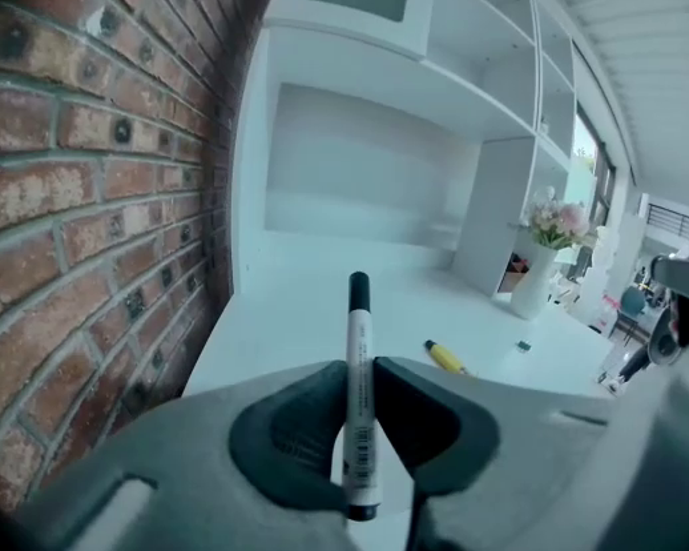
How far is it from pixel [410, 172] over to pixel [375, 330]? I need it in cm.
59.8 cm
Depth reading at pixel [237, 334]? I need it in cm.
28.5 cm
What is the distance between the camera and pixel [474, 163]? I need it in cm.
68.5 cm
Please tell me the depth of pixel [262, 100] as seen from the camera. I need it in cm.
30.4 cm
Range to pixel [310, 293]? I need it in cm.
43.7 cm
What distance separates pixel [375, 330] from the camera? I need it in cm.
34.6 cm
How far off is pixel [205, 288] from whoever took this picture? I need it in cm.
50.3 cm
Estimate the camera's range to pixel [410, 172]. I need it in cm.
65.6 cm
